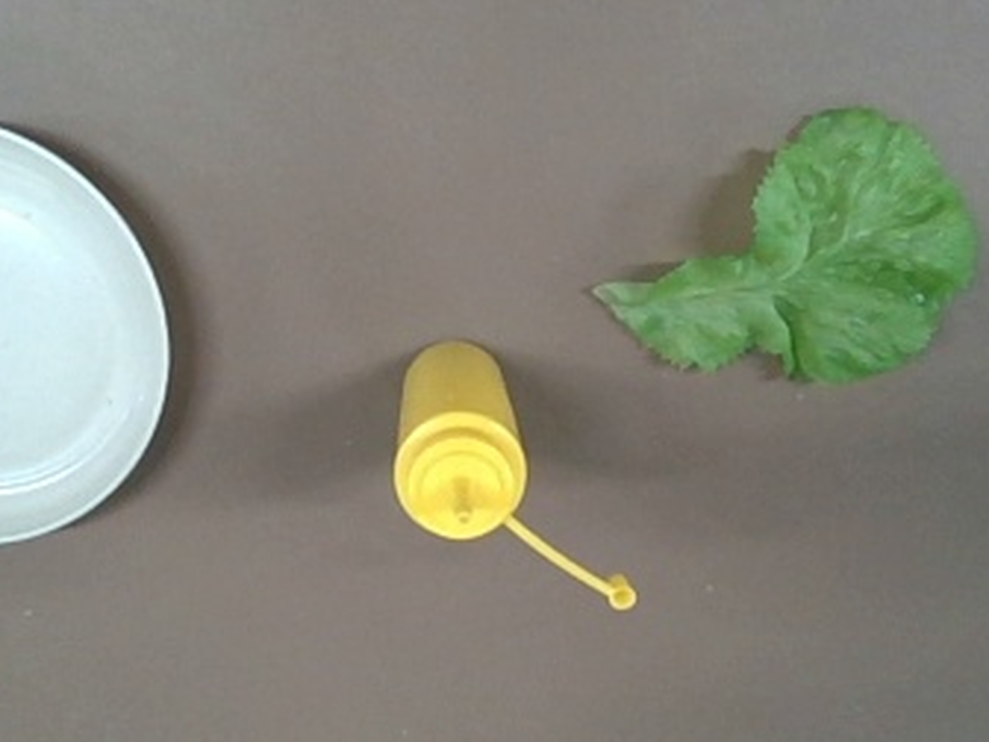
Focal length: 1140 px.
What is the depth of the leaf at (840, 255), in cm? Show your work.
True size ≈ 14.0 cm
Edge pixels: (699, 367), (944, 173)
Size in the image = √((944 - 699)² + (367 - 173)²) = 313 px
Distance = focal length × true size / size in the image = 1140 × 14.0 / 313 = 51.0 cm
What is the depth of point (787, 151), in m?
0.509
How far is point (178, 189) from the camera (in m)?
0.518
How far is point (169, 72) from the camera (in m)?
0.505
